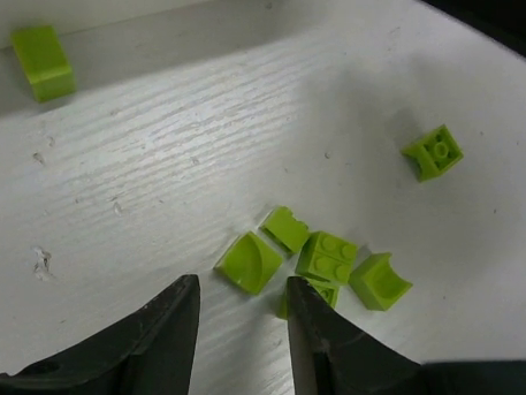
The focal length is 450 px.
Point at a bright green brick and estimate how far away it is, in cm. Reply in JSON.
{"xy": [37, 46], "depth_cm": 13.4}
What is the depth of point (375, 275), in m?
0.17
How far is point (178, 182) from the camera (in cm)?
15.9
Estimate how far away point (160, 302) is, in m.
0.12
